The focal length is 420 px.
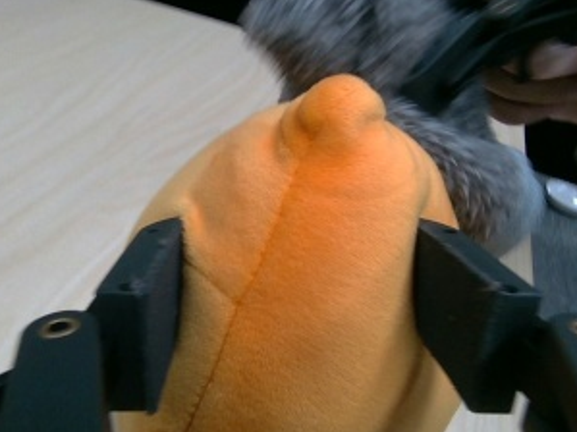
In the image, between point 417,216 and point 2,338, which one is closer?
point 417,216

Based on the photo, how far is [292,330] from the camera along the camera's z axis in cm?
8.5

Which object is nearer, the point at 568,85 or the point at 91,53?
the point at 568,85

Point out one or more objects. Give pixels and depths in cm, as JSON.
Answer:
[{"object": "orange plush", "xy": [298, 278], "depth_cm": 8.7}]

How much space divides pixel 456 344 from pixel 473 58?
0.093 meters

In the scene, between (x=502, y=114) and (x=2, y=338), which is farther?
(x=502, y=114)

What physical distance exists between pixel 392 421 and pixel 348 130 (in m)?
0.064

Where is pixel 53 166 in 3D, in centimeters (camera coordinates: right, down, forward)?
(-15.5, -3.2, 26.4)

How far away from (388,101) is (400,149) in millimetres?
42

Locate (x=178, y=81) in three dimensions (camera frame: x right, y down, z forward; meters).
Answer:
(-0.100, -0.122, 0.374)

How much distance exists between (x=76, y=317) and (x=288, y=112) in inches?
2.38

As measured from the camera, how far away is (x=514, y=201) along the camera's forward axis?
133 mm

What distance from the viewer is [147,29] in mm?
450

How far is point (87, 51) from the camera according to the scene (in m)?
0.390

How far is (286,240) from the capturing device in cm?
8.8

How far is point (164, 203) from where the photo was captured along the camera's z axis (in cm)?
10.0

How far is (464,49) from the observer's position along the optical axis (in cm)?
13.2

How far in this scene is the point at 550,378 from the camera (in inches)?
2.57
